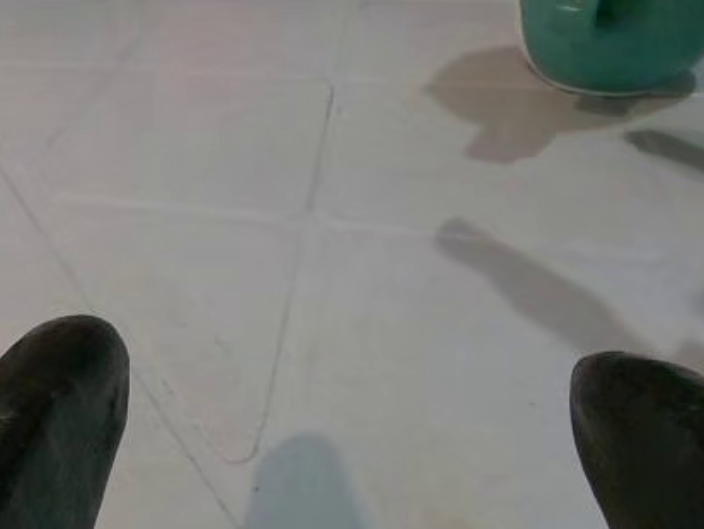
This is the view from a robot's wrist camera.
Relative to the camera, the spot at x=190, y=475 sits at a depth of 5.8 inches.
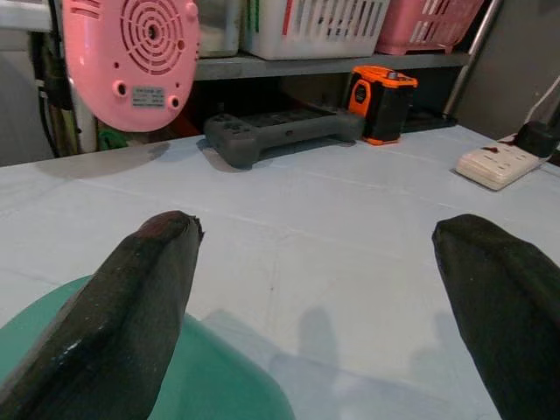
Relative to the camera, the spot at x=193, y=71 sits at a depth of 13.9 inches.
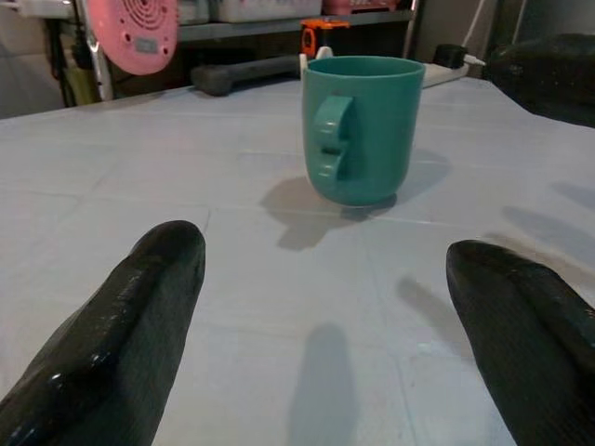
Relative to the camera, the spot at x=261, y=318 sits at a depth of 7.4 inches.
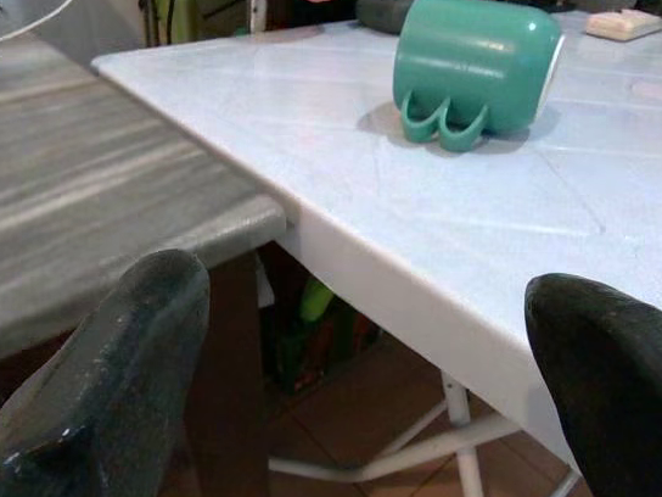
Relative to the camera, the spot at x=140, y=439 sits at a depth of 2.7 inches.
